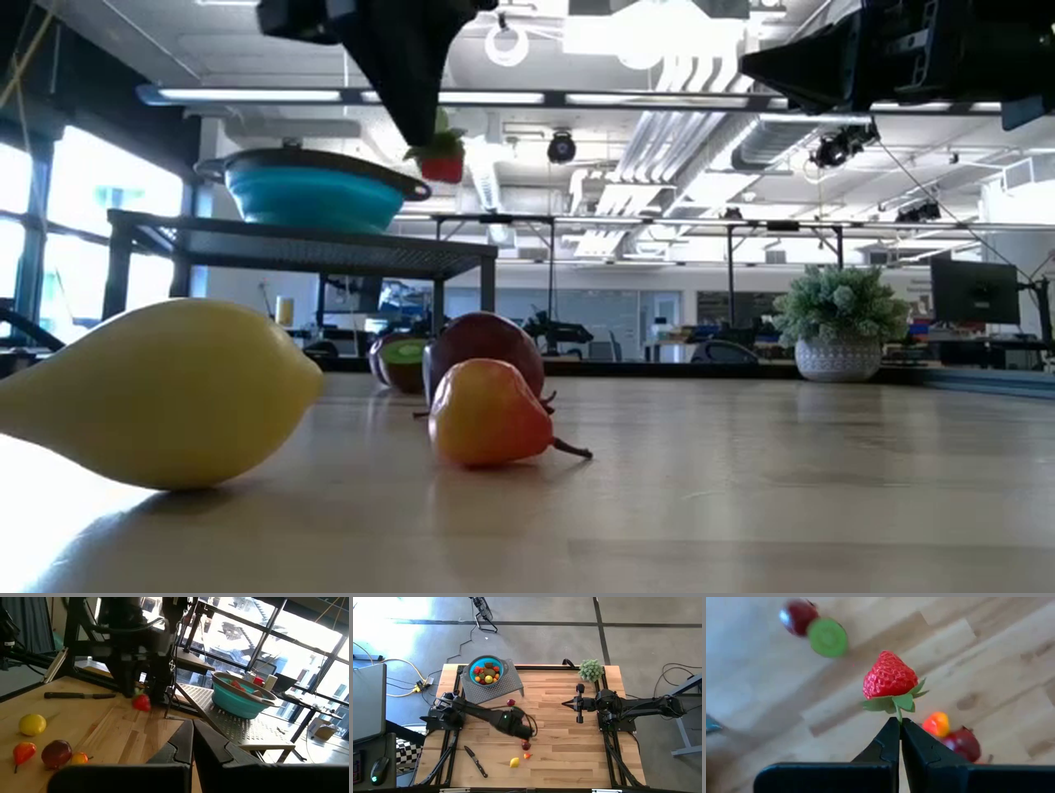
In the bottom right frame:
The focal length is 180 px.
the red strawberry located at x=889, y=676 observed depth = 0.095 m.
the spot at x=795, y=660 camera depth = 0.260 m.
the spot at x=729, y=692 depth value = 0.265 m.
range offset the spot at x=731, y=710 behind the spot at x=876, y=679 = 0.170 m.
